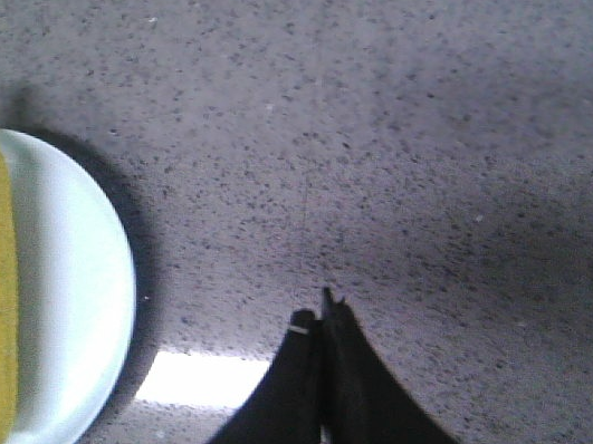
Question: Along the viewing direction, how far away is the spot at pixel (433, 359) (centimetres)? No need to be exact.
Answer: Close to 27cm.

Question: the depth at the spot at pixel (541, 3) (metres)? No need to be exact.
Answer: Somewhere near 0.28m.

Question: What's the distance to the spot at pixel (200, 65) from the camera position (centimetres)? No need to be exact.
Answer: Somewhere near 30cm.

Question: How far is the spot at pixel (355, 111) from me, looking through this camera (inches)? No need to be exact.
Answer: 11in, roughly.

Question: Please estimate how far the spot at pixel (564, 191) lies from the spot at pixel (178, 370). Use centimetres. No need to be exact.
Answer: Roughly 21cm.

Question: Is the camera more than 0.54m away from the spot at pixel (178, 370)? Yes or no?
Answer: no

